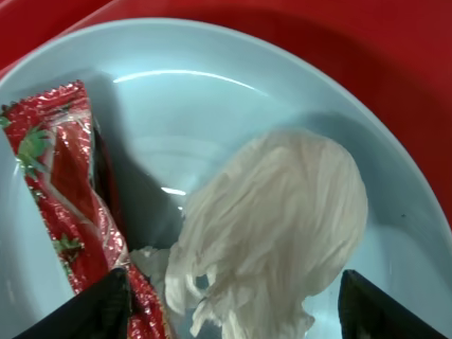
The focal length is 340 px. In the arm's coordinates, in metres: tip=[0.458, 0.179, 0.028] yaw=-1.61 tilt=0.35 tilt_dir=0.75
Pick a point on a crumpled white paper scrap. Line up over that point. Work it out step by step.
Crumpled white paper scrap: at (269, 229)
Going straight down, the gripper lands at: (234, 282)
Offset right in the image ≈ 0.008 m
Offset up in the image ≈ 0.013 m
Image right, in the arm's axes = (cos(yaw), sin(yaw)) = (cos(-1.61), sin(-1.61)) = (-0.039, -0.999)
Image up, in the arm's axes = (-sin(yaw), cos(yaw)) = (0.999, -0.039)
Move = offset right * image right + offset up * image up = 0.008 * (-0.039, -0.999) + 0.013 * (0.999, -0.039) = (0.013, -0.008) m
New position = tip + move = (0.458, 0.179) + (0.013, -0.008) = (0.471, 0.171) m
Length of the move = sqrt(0.013^2 + (-0.008)^2) = 0.015 m
Lined up to begin with (within 0.02 m)? 0.015 < 0.02, so yes
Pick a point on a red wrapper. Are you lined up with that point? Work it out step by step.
Red wrapper: at (73, 208)
Going straight down, the gripper lands at: (234, 282)
Offset right in the image ≈ -0.062 m
Offset up in the image ≈ 0.012 m
Image right, in the arm's axes = (cos(yaw), sin(yaw)) = (cos(-1.61), sin(-1.61)) = (-0.039, -0.999)
Image up, in the arm's axes = (-sin(yaw), cos(yaw)) = (0.999, -0.039)
Move = offset right * image right + offset up * image up = -0.062 * (-0.039, -0.999) + 0.012 * (0.999, -0.039) = (0.014, 0.061) m
New position = tip + move = (0.458, 0.179) + (0.014, 0.061) = (0.472, 0.240) m
Length of the move = sqrt(0.014^2 + 0.061^2) = 0.063 m
Lined up (within 0.02 m)? 0.063 >= 0.02, so no
